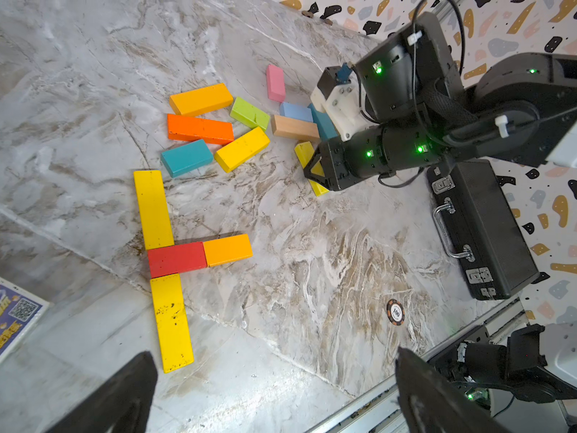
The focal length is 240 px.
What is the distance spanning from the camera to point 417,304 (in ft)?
1.50

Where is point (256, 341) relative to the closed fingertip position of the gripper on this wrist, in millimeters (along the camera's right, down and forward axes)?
(-35, 93, 202)

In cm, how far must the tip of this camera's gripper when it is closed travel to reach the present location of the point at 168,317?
20.1

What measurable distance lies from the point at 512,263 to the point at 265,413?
568mm

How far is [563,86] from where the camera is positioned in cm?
18.3

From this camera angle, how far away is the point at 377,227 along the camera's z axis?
467 millimetres

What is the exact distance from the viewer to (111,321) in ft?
0.76

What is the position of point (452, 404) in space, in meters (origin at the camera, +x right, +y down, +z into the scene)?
(0.044, 0.048, 0.067)

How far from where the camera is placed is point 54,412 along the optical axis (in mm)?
194

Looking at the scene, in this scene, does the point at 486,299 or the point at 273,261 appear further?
the point at 486,299

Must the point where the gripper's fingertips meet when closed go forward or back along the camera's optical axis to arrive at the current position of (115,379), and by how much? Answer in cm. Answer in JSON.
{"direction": "back", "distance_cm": 2.0}

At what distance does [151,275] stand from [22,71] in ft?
0.86

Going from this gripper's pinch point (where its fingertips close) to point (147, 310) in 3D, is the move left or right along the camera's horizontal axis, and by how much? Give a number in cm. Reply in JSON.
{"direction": "left", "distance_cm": 14.7}

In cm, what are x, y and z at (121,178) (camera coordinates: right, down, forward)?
(-19.8, -4.1, 27.8)

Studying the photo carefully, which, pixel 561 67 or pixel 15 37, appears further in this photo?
pixel 15 37

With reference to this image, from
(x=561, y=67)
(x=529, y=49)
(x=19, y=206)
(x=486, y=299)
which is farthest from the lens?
(x=529, y=49)

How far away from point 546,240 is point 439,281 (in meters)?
0.30

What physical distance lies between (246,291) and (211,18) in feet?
1.43

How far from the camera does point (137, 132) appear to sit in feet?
0.99

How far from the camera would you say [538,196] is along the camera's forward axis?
0.59 m

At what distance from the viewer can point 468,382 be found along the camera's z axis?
1.427 feet

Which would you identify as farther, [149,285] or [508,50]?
[508,50]

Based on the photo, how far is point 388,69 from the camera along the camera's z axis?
0.22 meters

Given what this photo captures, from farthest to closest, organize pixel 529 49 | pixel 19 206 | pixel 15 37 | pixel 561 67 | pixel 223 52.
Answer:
1. pixel 529 49
2. pixel 223 52
3. pixel 15 37
4. pixel 19 206
5. pixel 561 67

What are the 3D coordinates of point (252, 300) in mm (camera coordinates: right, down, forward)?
(-48, 103, 309)

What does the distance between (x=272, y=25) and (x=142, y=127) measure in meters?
0.35

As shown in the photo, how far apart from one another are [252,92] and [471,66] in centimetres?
61.7
